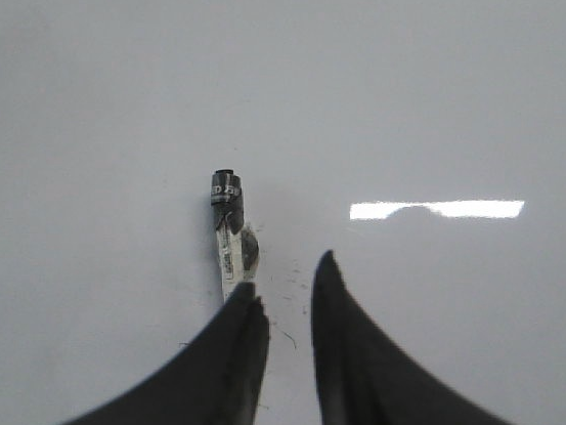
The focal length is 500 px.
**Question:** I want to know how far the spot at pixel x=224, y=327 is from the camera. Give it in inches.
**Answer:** Depth: 3.9 inches.

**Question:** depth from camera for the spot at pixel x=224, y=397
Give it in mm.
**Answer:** I'd say 72 millimeters.

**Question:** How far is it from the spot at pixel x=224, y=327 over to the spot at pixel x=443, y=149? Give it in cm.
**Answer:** I'd say 29.7 centimeters.

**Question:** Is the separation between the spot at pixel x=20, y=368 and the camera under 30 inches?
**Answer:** yes

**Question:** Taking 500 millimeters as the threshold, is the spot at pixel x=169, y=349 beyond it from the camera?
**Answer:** no

